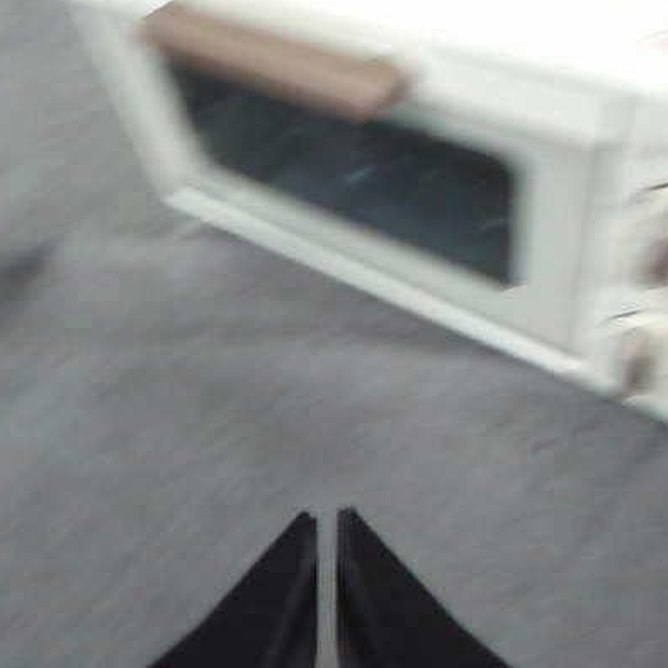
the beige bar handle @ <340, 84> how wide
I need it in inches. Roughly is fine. It measures about 1 in.
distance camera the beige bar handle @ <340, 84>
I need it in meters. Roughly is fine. 0.30 m, roughly.
